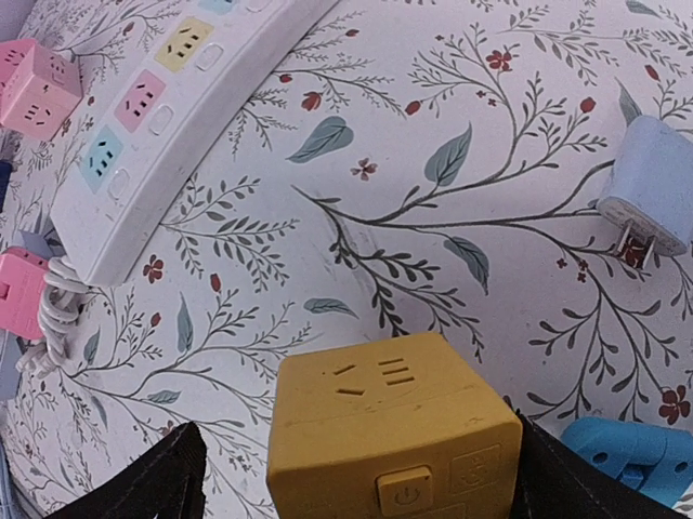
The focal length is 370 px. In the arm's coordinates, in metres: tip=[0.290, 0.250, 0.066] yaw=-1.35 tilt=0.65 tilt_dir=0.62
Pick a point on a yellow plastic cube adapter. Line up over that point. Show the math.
Yellow plastic cube adapter: pixel (388, 429)
Where the gripper would land: (353, 445)
Error right in the picture ≈ 0.013 m
Error up in the picture ≈ 0.011 m
Picture right, in the arm's axes = (cos(yaw), sin(yaw)) = (cos(-1.35), sin(-1.35)) = (0.219, -0.976)
Picture up, in the arm's axes = (-sin(yaw), cos(yaw)) = (0.976, 0.219)
Move = error right · picture right + error up · picture up = 0.013 · (0.219, -0.976) + 0.011 · (0.976, 0.219) = (0.014, -0.010) m
New position = tip + move = (0.290, 0.250) + (0.014, -0.010) = (0.304, 0.240) m
Distance to move = √(0.014² + (-0.010)²) = 0.017 m
Lined up before moving (within 0.02 m)? 0.017 < 0.02, so yes
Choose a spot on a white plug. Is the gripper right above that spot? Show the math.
White plug: pixel (645, 199)
Where the gripper would land: (353, 445)
Error right in the picture ≈ 0.105 m
Error up in the picture ≈ 0.072 m
Picture right, in the arm's axes = (cos(yaw), sin(yaw)) = (cos(-1.35), sin(-1.35)) = (0.219, -0.976)
Picture up, in the arm's axes = (-sin(yaw), cos(yaw)) = (0.976, 0.219)
Move = error right · picture right + error up · picture up = 0.105 · (0.219, -0.976) + 0.072 · (0.976, 0.219) = (0.093, -0.087) m
New position = tip + move = (0.290, 0.250) + (0.093, -0.087) = (0.383, 0.163) m
Distance to move = √(0.093² + (-0.087)²) = 0.127 m
Lined up (within 0.02 m)? 0.127 ≥ 0.02, so no
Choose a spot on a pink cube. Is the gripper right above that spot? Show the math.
Pink cube: pixel (41, 105)
Where the gripper would land: (353, 445)
Error right in the picture ≈ -0.276 m
Error up in the picture ≈ 0.207 m
Picture right, in the arm's axes = (cos(yaw), sin(yaw)) = (cos(-1.35), sin(-1.35)) = (0.219, -0.976)
Picture up, in the arm's axes = (-sin(yaw), cos(yaw)) = (0.976, 0.219)
Move = error right · picture right + error up · picture up = -0.276 · (0.219, -0.976) + 0.207 · (0.976, 0.219) = (0.142, 0.315) m
New position = tip + move = (0.290, 0.250) + (0.142, 0.315) = (0.432, 0.565) m
Distance to move = √(0.142² + 0.315²) = 0.346 m
Lined up (within 0.02 m)? 0.346 ≥ 0.02, so no
